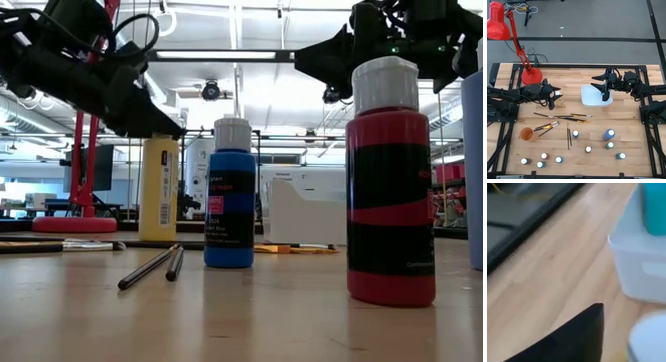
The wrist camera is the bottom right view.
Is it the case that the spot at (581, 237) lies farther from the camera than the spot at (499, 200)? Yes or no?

no

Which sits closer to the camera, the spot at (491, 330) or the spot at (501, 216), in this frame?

the spot at (491, 330)

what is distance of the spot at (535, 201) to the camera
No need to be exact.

2561 millimeters

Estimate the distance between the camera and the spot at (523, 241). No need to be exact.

440 millimeters

